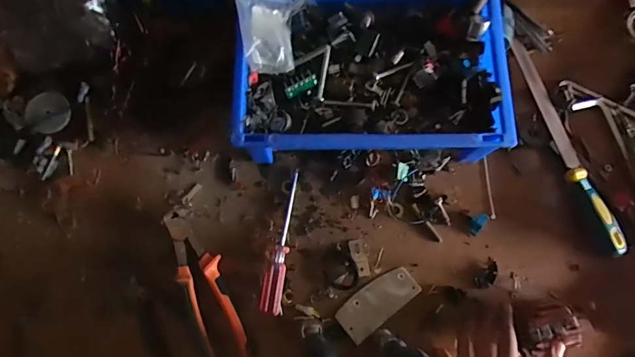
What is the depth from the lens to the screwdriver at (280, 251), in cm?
50.2
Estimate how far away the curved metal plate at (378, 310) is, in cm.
49.4
